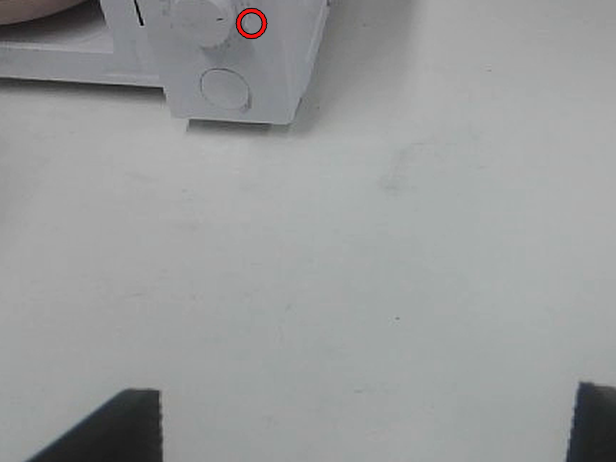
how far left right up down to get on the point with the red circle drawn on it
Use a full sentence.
In its own frame, the gripper should go toward the point with the red circle drawn on it by 6.5 cm to the left and 4.6 cm up.
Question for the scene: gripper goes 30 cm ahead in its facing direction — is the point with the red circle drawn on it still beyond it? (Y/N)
Y
